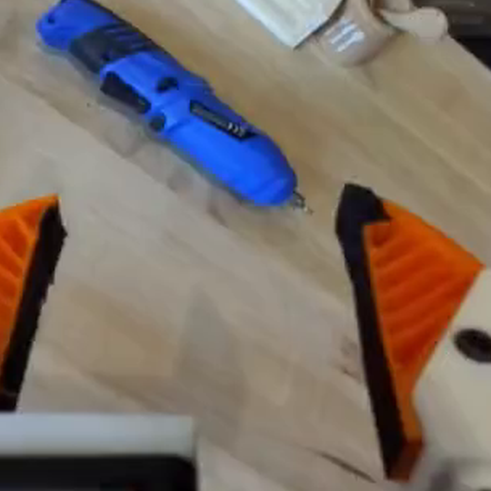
| estimated width of the blue screwdriver | 5.1 centimeters. |
| distance from camera to the blue screwdriver | 39.6 centimeters. |
| the blue screwdriver len | 23.9 centimeters. |
